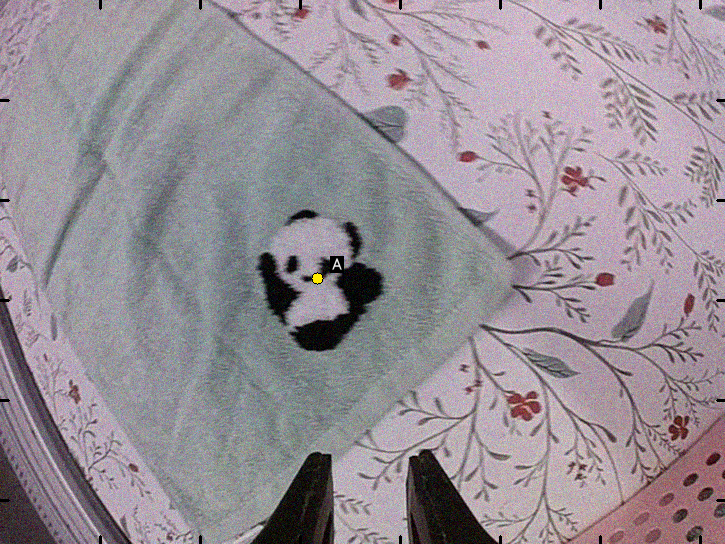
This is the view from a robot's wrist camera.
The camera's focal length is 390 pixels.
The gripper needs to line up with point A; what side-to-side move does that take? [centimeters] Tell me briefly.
2.3 centimeters left, approximately.
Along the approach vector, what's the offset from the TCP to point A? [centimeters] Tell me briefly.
Roughly 10.3 centimeters.
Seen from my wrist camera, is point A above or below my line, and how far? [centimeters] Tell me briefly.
Around 0.5 centimeters up, I think.
